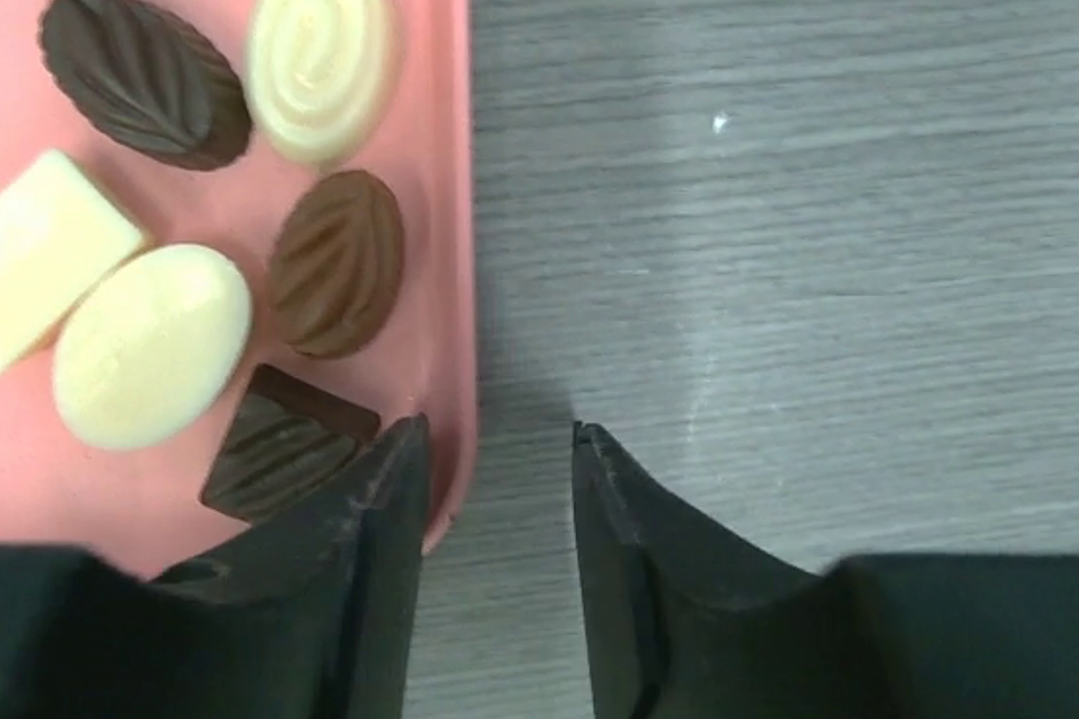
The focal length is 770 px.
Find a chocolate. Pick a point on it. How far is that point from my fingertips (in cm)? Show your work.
Where the fingertips would meet: at (495, 444), depth ≈ 14.9 cm
Chocolate: at (147, 79), depth ≈ 13.0 cm
Ahead = object depth - fingertip depth = 13.0 - 14.9 = -1.9 cm
Right of the fingertips ≈ -5.9 cm
Down from the fingertips ≈ -6.4 cm
Straight-line distance = √(ahead² + right² + down²) = √((-1.9)² + (-5.9)² + (-6.4)²) = 8.9 cm
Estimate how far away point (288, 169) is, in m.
0.142
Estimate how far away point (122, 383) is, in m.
0.132
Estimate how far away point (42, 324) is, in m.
0.130
